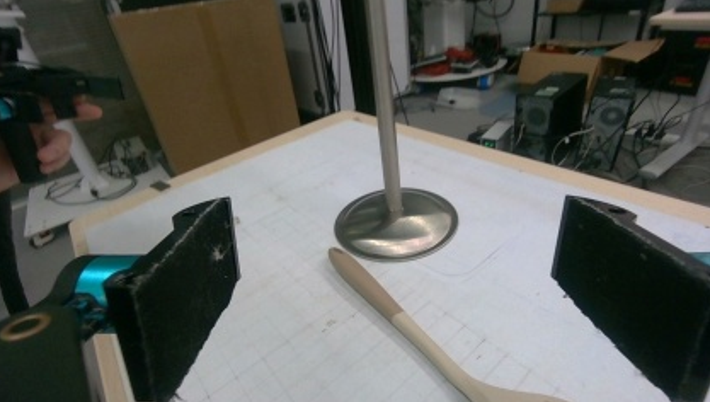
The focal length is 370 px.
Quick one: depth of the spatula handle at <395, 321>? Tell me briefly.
Depth: 0.31 meters.

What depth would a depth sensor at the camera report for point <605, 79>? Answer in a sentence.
The depth is 1.69 meters.

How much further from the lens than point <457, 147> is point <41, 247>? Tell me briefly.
Around 1.16 meters, I think.

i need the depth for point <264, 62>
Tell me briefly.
Roughly 1.93 meters from the viewpoint.

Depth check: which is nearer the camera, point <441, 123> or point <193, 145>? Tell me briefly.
Point <193, 145>, I think.

